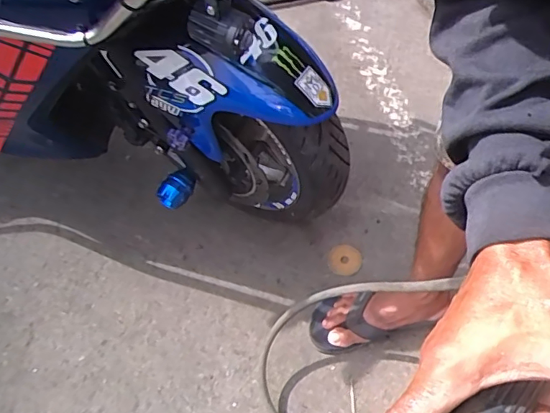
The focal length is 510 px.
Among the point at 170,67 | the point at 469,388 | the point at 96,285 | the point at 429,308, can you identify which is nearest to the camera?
the point at 469,388

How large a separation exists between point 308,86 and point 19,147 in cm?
47.7

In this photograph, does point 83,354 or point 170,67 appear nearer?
point 170,67

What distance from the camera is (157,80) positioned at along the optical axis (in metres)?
0.711

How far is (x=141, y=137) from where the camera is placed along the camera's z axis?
0.896 meters

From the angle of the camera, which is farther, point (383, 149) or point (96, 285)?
point (383, 149)

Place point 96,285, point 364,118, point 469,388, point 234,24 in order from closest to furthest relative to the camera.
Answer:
1. point 469,388
2. point 234,24
3. point 96,285
4. point 364,118

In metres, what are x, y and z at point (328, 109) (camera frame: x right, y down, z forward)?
(0.075, -0.136, 0.715)

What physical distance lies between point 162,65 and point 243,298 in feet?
1.515

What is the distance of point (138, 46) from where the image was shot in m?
0.732

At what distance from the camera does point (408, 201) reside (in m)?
1.102

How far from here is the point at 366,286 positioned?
26.83 inches

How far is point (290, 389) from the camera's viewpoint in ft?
2.823

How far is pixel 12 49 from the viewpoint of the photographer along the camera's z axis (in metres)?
0.654

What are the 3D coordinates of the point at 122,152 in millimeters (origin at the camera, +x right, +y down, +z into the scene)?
(-359, -128, 1209)

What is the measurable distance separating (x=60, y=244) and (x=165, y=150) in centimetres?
34.9

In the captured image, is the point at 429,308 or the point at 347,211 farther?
the point at 347,211

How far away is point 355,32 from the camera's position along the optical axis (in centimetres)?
151.3

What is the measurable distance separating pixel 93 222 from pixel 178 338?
34.8 cm

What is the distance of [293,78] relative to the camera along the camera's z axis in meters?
0.693

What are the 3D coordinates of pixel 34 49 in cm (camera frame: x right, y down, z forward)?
(-30.0, -19.6, 64.2)

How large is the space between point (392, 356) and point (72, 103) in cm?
68.7

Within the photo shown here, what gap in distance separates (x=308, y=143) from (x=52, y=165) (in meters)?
0.720
